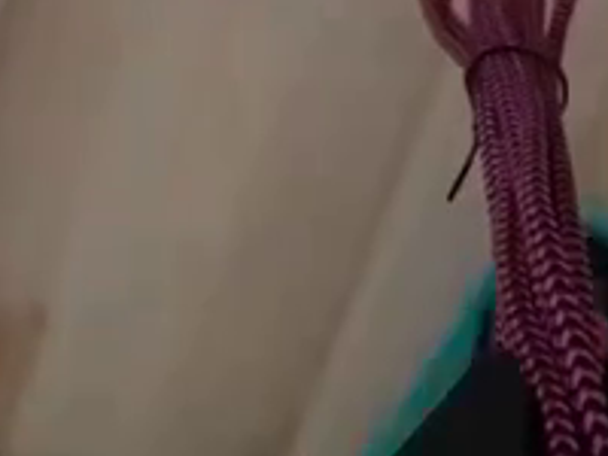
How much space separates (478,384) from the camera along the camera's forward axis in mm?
92

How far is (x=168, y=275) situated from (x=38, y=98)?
7.0 cm

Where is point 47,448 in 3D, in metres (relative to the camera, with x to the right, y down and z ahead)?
(-0.088, 0.078, 0.366)

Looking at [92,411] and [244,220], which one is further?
[92,411]

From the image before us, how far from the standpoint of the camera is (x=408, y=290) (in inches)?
12.38

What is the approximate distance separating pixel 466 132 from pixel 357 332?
0.075 metres

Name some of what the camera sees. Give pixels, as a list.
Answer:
- magenta-red USB-C cable (527, 199)

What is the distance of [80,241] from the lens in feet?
1.130

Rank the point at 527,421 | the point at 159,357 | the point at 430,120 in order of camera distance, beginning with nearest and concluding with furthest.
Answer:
the point at 527,421 → the point at 430,120 → the point at 159,357

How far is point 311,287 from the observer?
324 millimetres

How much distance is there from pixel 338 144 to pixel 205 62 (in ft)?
0.161

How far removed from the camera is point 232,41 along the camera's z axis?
0.314 m

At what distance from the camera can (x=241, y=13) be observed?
311mm

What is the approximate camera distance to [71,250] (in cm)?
34.6

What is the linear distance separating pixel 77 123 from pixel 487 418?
0.270 meters

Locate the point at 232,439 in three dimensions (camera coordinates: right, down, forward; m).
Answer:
(-0.023, 0.072, 0.345)

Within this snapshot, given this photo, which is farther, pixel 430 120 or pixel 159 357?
pixel 159 357

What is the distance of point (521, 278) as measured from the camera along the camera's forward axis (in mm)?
122
